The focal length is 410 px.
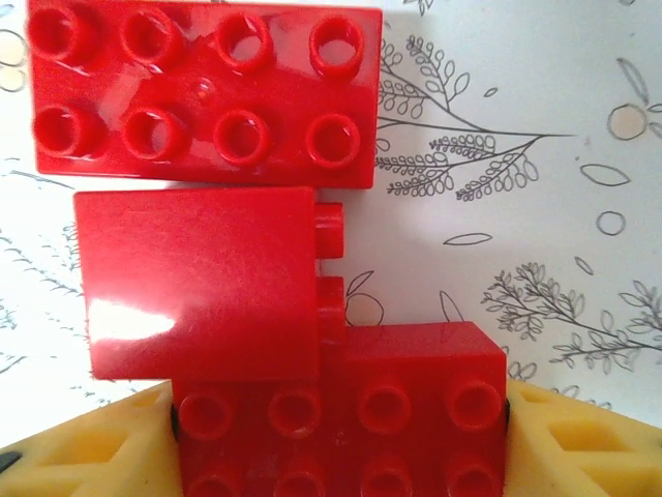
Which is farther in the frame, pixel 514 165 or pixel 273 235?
pixel 514 165

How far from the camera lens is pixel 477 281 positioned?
95 millimetres

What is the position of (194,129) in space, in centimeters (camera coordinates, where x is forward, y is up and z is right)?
(7.1, 2.1, -2.4)

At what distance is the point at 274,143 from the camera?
0.072 metres

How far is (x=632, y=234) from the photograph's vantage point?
93mm

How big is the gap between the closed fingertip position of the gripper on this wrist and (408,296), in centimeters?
2.9

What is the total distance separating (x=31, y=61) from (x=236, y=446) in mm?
79

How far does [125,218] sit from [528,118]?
0.084m

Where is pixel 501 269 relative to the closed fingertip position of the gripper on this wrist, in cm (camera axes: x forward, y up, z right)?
(0.1, 3.1, 3.8)

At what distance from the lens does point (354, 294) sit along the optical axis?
0.315 feet

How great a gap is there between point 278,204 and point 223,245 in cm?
1.1

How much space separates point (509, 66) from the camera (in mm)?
89

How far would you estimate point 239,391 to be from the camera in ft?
0.238

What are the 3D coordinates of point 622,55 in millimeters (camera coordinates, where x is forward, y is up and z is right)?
(88, 42, 63)

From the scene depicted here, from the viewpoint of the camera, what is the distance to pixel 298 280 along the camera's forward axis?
0.064 meters

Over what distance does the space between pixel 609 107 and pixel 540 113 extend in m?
0.015

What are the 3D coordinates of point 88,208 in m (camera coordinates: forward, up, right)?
(0.062, 0.006, -0.038)

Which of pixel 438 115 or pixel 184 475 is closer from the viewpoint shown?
pixel 184 475

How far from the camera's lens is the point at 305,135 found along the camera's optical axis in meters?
0.071

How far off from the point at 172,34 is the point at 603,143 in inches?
3.61

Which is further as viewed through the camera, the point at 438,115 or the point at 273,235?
the point at 438,115

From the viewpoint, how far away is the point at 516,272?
95 millimetres

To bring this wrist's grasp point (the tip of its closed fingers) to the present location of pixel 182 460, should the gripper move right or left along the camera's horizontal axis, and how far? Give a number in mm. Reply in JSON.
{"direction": "left", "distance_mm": 25}

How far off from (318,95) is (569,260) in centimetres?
6.9
